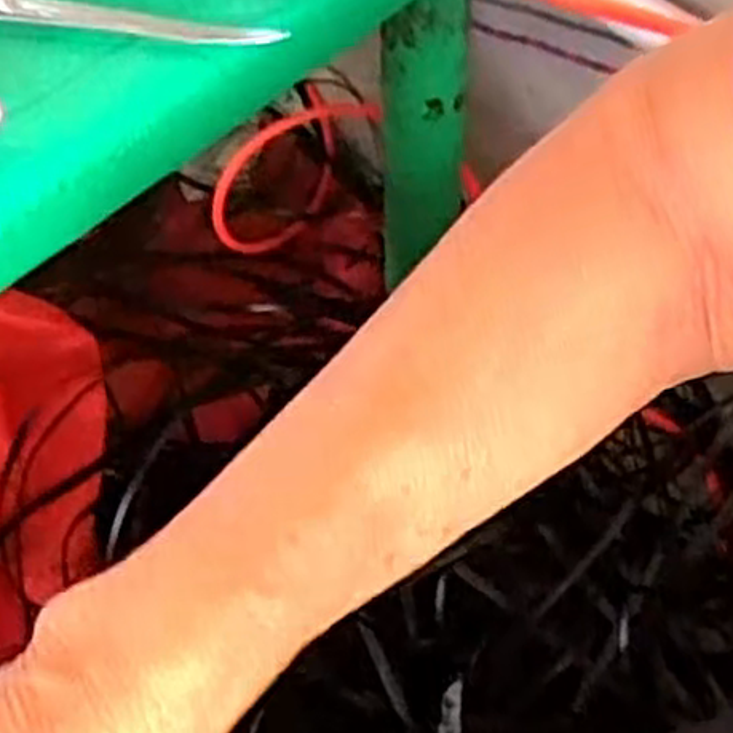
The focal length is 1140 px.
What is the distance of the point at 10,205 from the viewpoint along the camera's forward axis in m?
0.433

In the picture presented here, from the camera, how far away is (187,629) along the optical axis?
257 millimetres

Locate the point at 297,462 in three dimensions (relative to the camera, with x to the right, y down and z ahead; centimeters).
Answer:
(-1.7, 2.4, 28.2)

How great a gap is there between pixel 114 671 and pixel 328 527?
0.190 ft

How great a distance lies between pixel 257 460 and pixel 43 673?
0.232ft

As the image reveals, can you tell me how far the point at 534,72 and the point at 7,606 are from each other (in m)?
0.521

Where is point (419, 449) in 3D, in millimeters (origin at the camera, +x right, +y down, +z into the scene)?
(13, 21, 279)

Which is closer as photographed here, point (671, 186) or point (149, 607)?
point (149, 607)

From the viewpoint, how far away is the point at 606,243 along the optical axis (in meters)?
0.295

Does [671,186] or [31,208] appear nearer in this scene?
[671,186]

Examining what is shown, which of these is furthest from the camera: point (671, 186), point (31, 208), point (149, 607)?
point (31, 208)

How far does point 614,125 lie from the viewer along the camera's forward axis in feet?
0.999

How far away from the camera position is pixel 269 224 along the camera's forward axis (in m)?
1.044

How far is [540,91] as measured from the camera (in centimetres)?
85.5

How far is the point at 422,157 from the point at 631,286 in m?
0.526

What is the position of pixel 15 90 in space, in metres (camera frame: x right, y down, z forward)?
(-0.139, -0.109, 0.460)

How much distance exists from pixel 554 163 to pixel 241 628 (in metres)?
0.148

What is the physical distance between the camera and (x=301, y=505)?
10.67 inches

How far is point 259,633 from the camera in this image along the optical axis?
258mm

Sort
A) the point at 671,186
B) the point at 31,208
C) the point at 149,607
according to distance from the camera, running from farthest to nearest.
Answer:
1. the point at 31,208
2. the point at 671,186
3. the point at 149,607

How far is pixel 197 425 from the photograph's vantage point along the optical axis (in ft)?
2.788

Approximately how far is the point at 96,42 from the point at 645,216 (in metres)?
0.271
